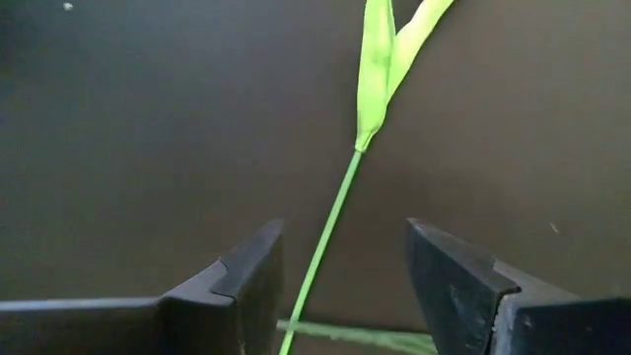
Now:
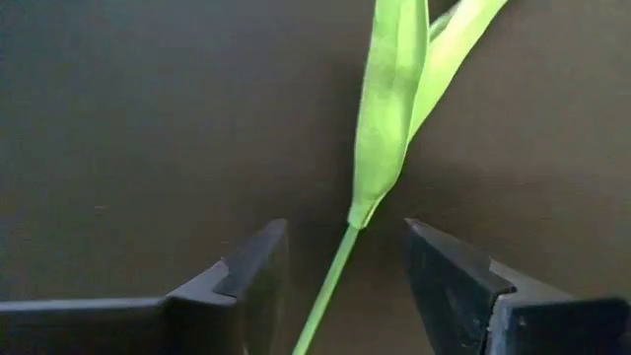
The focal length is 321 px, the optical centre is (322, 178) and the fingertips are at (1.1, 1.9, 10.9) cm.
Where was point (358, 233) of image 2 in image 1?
[359, 159]
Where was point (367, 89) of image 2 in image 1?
[361, 64]
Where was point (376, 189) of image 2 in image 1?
[370, 126]
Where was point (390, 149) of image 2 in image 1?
[377, 96]
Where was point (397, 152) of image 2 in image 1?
[382, 101]
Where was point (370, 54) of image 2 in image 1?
[362, 44]
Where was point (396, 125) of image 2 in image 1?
[380, 84]
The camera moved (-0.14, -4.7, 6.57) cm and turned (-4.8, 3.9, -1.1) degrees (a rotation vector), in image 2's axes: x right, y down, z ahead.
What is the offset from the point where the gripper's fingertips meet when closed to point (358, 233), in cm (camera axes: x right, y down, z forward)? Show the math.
In image 1: (359, 159)
Lens distortion: small
With the camera's turn undone = (359, 159) rotated by (4.8, -3.9, 1.1) degrees = (338, 132)
Disparity in y = 132 - 233 = -101 px
Pixels from centre = 132 - 178 = -46 px
Depth = (focal length * move down - pixels from centre * move ahead) / disparity = (321 * (-4.7) - (-46) * 6.57) / (-101) = (-1508.7 - (-302.22)) / (-101) = -1206.48 / (-101) = 11.9 cm
Right of the camera = (x - centre x) * depth / focal length = (358 - 322) * 11.9 / 321 = 1.3 cm
Down from the camera = (y - centre y) * depth / focal length = (233 - 178) * 11.9 / 321 = 2.0 cm
From the fingertips = (right, down, depth) - fingertips = (1.3, 2.0, 11.9) - (1.1, 1.9, 10.9) = (0.2, 0.1, 1.0) cm
If I closed now, would that point be between the fingertips? maybe
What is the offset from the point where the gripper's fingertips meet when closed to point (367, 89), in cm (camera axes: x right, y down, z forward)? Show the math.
In image 1: (361, 64)
Lens distortion: small
With the camera's turn undone = (361, 64) rotated by (4.8, -3.9, 1.1) degrees = (342, 34)
Disparity in y = 34 - 89 = -55 px
Pixels from centre = 34 - 178 = -144 px
Depth = (focal length * move down - pixels from centre * move ahead) / disparity = (321 * (-4.7) - (-144) * 6.57) / (-55) = (-1508.7 - (-946.08)) / (-55) = -562.62 / (-55) = 10.2 cm
Right of the camera = (x - centre x) * depth / focal length = (367 - 322) * 10.2 / 321 = 1.4 cm
Down from the camera = (y - centre y) * depth / focal length = (89 - 178) * 10.2 / 321 = -2.8 cm
From the fingertips = (right, down, depth) - fingertips = (1.4, -2.8, 10.2) - (1.1, 1.9, 10.9) = (0.3, -4.7, -0.7) cm
If I closed now, would that point be between the fingertips? no
